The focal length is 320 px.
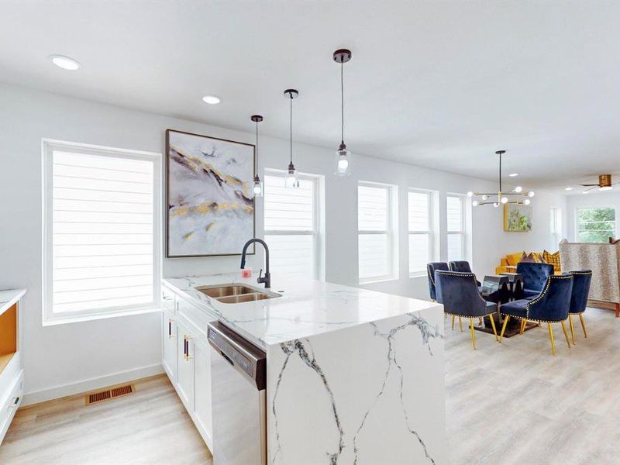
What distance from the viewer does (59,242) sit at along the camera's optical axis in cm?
271

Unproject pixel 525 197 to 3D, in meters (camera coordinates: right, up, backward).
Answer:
(5.18, 0.85, -7.87)

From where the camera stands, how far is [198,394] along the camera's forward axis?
2.04m

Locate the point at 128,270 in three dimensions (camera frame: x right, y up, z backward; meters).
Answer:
(-1.76, -0.37, -3.02)

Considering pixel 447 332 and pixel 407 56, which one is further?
pixel 447 332

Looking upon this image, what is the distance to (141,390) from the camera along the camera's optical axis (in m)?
2.73

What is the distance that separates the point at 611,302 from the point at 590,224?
5734mm

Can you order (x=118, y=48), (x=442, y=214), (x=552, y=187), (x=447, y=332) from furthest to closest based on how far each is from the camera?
(x=552, y=187) > (x=442, y=214) > (x=447, y=332) > (x=118, y=48)

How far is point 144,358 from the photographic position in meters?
2.98

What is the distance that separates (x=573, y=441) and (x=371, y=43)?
2866 mm

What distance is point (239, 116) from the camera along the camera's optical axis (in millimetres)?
3166

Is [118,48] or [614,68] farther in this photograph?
[614,68]

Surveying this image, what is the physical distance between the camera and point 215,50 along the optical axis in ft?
6.65

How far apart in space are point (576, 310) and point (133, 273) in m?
5.05

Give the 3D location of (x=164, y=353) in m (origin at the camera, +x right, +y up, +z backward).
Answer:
(-1.37, -1.13, -2.96)

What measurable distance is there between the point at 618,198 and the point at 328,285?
1094 centimetres

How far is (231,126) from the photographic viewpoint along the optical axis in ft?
11.3

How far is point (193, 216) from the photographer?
3186mm

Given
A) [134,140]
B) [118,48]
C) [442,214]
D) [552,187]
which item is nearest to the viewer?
[118,48]

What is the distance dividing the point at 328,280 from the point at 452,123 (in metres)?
2.35

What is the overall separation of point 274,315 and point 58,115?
261 cm

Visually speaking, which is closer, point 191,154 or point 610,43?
point 610,43

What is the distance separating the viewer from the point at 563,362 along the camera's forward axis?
3.43 m
